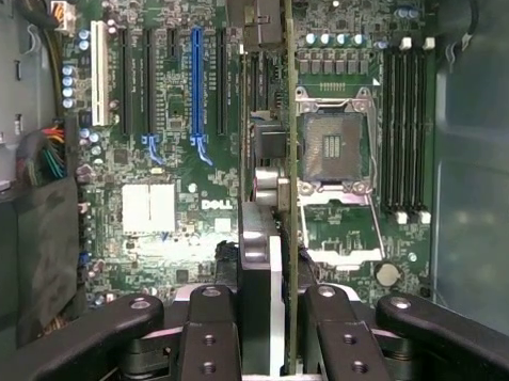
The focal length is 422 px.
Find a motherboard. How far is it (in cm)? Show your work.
Pixel: (157, 209)
Opposite edges: (81, 133), (433, 129)
Size in the image = √((433 - 81)² + (133 - 129)²) = 352 px
Physical size ≈ 30.2 cm
Depth = focal length × physical size / size in the image = 422 × 30.2 / 352 = 36.2 cm
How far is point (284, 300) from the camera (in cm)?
11.3
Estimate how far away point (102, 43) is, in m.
0.344
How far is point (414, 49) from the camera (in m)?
0.353
